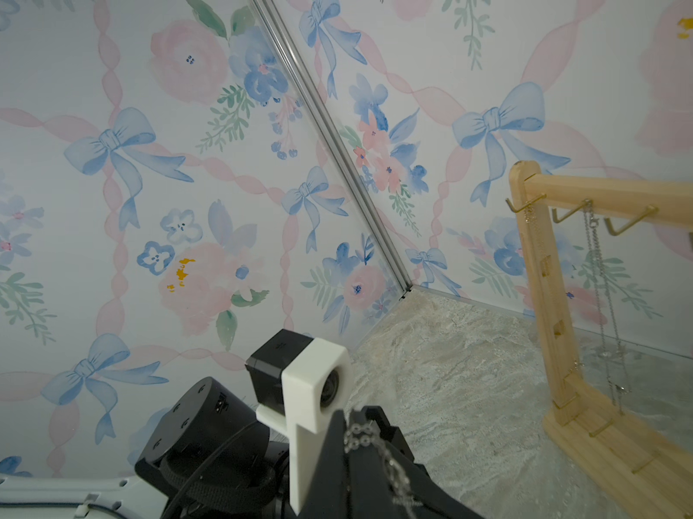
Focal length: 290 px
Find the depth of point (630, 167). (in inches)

About 13.4 inches from the camera.

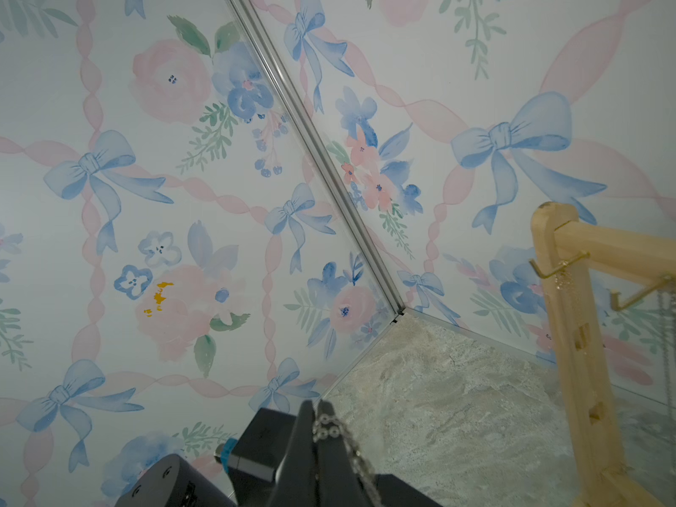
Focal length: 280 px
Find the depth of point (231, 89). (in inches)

About 23.1 inches from the camera.

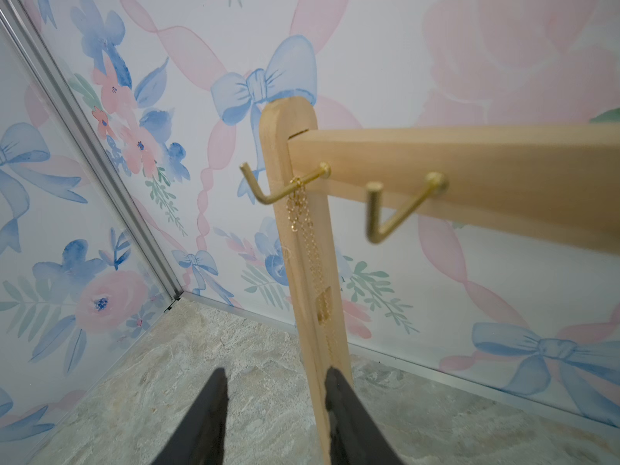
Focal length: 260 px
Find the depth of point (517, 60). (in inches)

About 8.1 inches from the camera.

